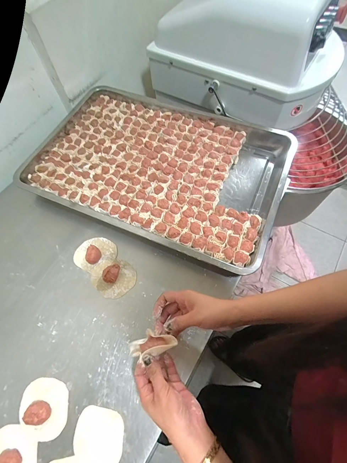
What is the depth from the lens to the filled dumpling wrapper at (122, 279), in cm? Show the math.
Opposite edges: (90, 278), (137, 278)
Actual span parallel to the image plane ≈ 9.4 cm
Span in pixels = 137 - 90 = 47 px
Focal length ≈ 240 px
Depth = focal length * actual span / span in pixels = 240 * 9.4 / 47 = 48.0 cm
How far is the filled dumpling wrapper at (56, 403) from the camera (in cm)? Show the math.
Opposite edges: (42, 377), (42, 442)
Actual span parallel to the image plane ≈ 10.5 cm
Span in pixels = 442 - 377 = 65 px
Depth = focal length * actual span / span in pixels = 240 * 10.5 / 65 = 38.8 cm
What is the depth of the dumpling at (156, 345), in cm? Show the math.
Opposite edges: (133, 357), (168, 334)
Actual span parallel to the image plane ≈ 6.5 cm
Span in pixels = sqrt((168 - 133)^2 + (357 - 334)^2) = 42 px
Depth = focal length * actual span / span in pixels = 240 * 6.5 / 42 = 37.1 cm
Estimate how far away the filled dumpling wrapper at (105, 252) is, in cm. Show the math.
Opposite edges: (74, 264), (113, 242)
Actual span parallel to the image plane ≈ 9.5 cm
Span in pixels = sqrt((113 - 74)^2 + (264 - 242)^2) = 45 px
Depth = focal length * actual span / span in pixels = 240 * 9.5 / 45 = 50.7 cm
